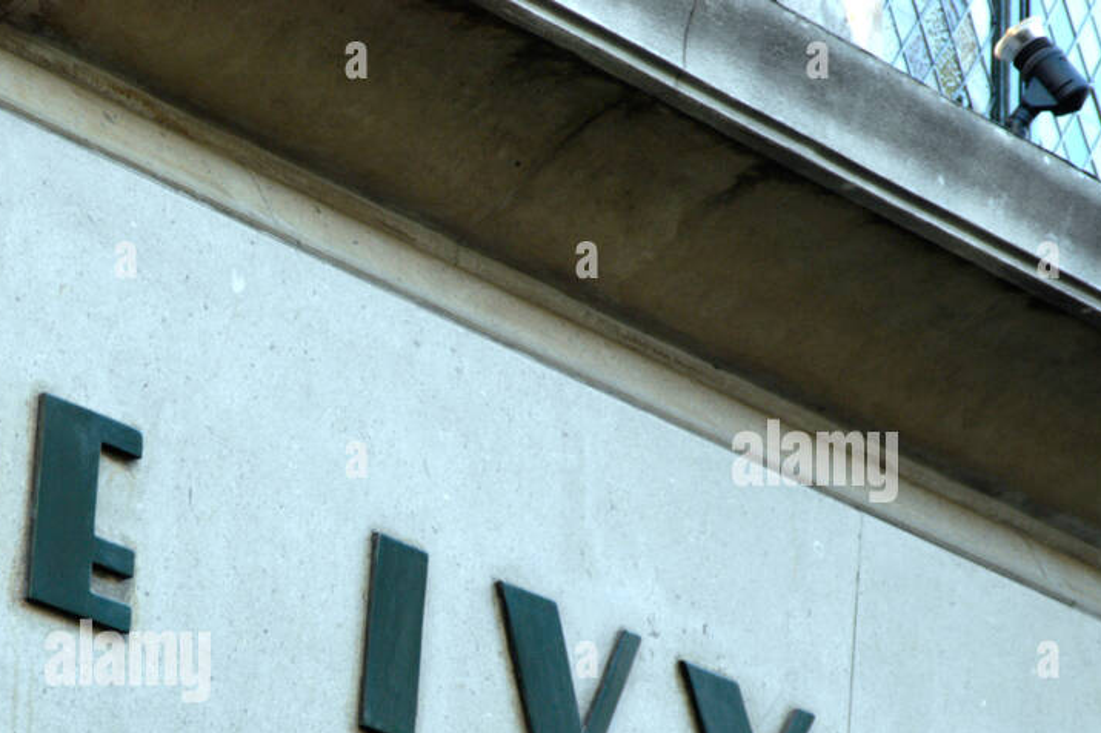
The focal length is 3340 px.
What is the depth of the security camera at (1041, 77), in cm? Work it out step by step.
Edges: (1009, 28), (1076, 112)
Actual span: about 30.2 cm
Span in the image = sqrt((1076 - 1009)^2 + (112 - 28)^2) = 107 px
Distance from the camera = focal length * actual span / span in the image = 3340 * 30.2 / 107 = 942.7 cm
